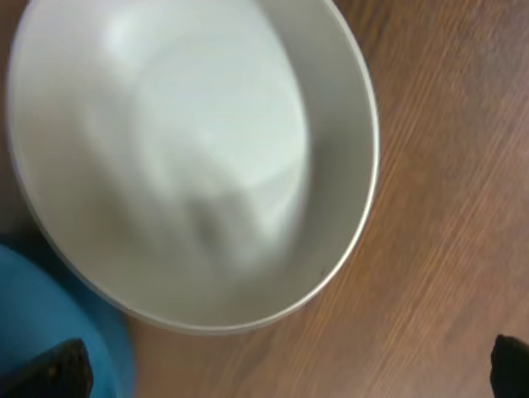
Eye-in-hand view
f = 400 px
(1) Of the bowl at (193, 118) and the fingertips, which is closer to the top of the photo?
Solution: The bowl at (193, 118) is nearer the top of the photo than the fingertips.
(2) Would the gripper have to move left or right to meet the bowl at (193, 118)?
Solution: Left.
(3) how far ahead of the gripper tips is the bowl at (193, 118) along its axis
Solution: Close to 6.7in.
